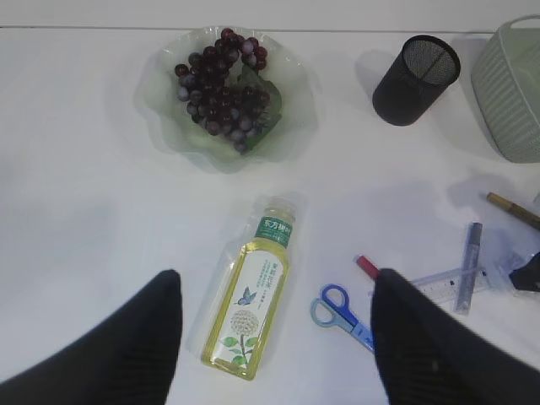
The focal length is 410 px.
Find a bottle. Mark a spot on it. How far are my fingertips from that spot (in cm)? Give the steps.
Where the fingertips would meet: at (278, 297), depth ~ 12.0 cm
Bottle: at (234, 345), depth ~ 41.9 cm
Forward = object depth - fingertip depth = 41.9 - 12.0 = 29.9 cm
Right of the fingertips ~ -3.8 cm
Down from the fingertips ~ 12.6 cm
Total distance = sqrt(forward**2 + right**2 + down**2) = sqrt(29.9**2 + (-3.8)**2 + 12.6**2) = 32.7 cm
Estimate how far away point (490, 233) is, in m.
0.585
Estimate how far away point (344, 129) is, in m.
0.612
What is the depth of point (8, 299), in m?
0.459
